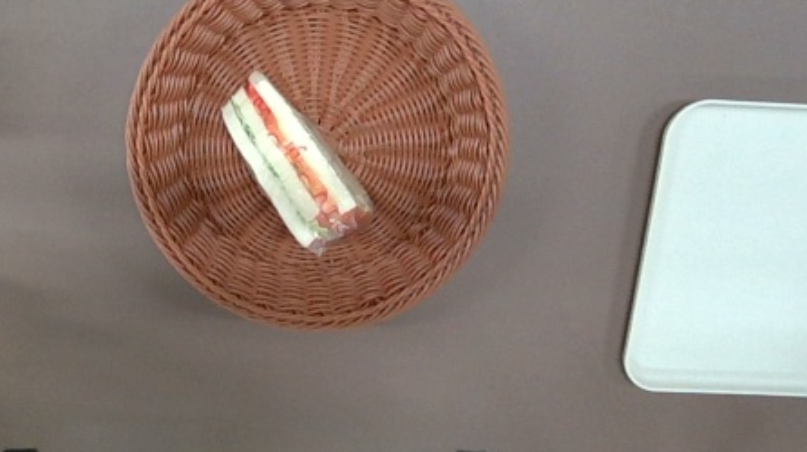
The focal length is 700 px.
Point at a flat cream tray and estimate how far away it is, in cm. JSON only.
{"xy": [760, 248], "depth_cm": 61.3}
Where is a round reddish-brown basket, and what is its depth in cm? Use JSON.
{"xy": [192, 194], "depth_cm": 58.9}
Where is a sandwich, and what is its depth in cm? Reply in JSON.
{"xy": [295, 161], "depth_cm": 49.8}
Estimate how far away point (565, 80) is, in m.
0.58
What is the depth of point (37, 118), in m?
0.59
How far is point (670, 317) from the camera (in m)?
0.63
